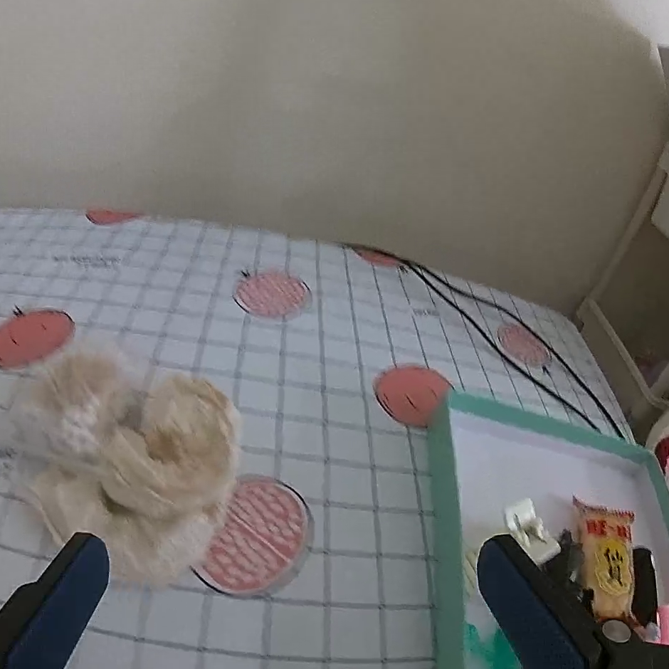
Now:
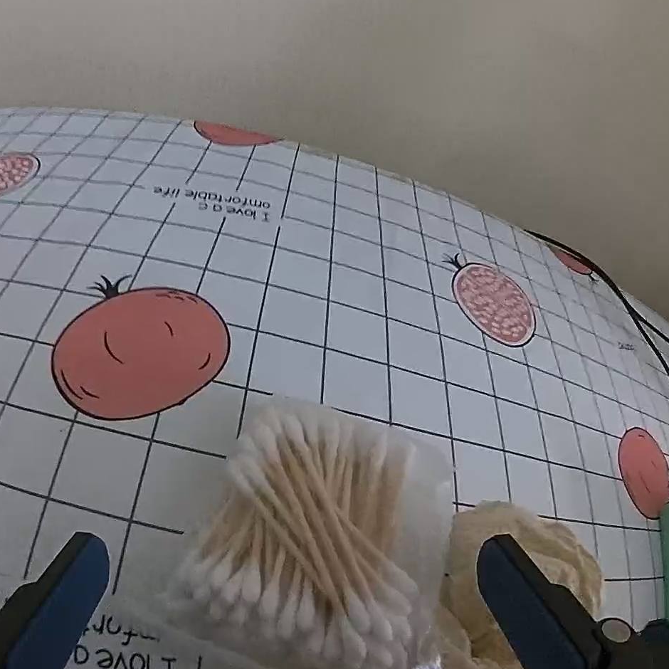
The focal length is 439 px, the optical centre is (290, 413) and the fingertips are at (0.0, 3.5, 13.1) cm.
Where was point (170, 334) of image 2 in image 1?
[44, 330]
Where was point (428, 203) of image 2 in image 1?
[240, 239]
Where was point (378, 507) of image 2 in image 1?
[97, 377]
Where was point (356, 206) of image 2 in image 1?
[179, 250]
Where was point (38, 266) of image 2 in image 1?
out of view
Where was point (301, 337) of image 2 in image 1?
[113, 327]
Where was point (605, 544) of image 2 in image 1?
[339, 439]
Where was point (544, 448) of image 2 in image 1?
[281, 376]
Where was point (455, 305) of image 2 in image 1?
[231, 299]
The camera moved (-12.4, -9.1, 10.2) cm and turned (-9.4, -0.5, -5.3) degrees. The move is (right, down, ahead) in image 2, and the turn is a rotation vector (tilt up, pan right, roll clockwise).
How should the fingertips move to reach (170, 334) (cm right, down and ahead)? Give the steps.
In image 1: (44, 330)
Lens distortion: too large to triangulate
Depth ≈ 16.7 cm
Right of the camera ≈ -4.7 cm
Down from the camera ≈ -3.1 cm
From the fingertips = (right, down, depth) - fingertips = (-4.7, -3.1, 16.7) - (0.0, 3.5, 13.1) = (-4.7, -6.6, 3.6) cm
Between the fingers? no
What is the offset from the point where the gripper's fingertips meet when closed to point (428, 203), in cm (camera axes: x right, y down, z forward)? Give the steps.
In image 1: (240, 239)
Lens distortion: too large to triangulate
Depth ≈ 27.4 cm
Right of the camera ≈ 9.8 cm
Down from the camera ≈ -14.8 cm
From the fingertips = (right, down, depth) - fingertips = (9.8, -14.8, 27.4) - (0.0, 3.5, 13.1) = (9.8, -18.3, 14.3) cm
Between the fingers? no
